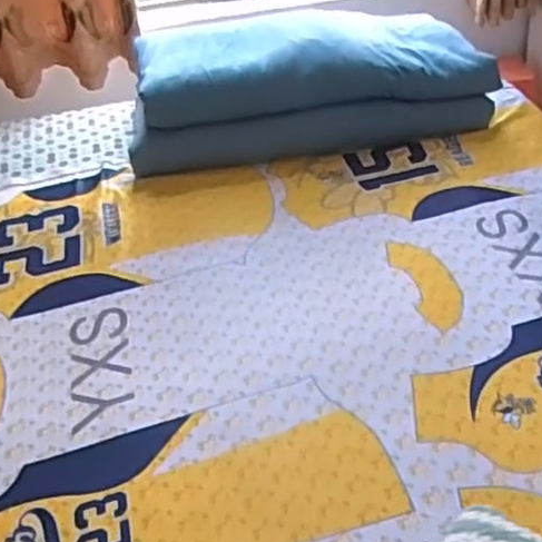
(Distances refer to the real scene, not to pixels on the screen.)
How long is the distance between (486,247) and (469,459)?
1.603ft

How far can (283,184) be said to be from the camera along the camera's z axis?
5.096 ft

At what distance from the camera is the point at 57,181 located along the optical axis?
1.663 meters

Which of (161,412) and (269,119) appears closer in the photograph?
(161,412)

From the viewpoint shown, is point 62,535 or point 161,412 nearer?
point 62,535

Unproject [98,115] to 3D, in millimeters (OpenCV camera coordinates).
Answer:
(-461, -419, 1952)

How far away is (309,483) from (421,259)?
1.622 feet

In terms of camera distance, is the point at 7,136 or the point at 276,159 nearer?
the point at 276,159

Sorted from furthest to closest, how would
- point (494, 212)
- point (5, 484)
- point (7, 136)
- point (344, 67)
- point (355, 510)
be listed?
1. point (7, 136)
2. point (344, 67)
3. point (494, 212)
4. point (5, 484)
5. point (355, 510)

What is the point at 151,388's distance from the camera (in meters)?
1.115

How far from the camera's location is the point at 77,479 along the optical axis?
1012 millimetres

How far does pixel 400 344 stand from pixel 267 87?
0.703 metres

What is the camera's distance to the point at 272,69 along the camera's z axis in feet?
5.118

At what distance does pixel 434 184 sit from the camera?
1.494 metres

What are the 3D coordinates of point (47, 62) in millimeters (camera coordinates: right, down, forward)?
(-738, -689, 2409)

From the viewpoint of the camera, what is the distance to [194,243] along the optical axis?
1419mm

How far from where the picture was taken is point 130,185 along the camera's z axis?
159.0 cm

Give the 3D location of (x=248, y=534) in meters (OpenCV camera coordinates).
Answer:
(-0.026, 0.325, 0.921)

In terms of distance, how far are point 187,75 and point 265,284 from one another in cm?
54.3

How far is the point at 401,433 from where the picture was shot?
100.8cm

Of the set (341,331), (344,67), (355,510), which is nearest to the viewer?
(355,510)

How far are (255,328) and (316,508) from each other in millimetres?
351

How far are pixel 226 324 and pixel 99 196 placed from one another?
51.9cm
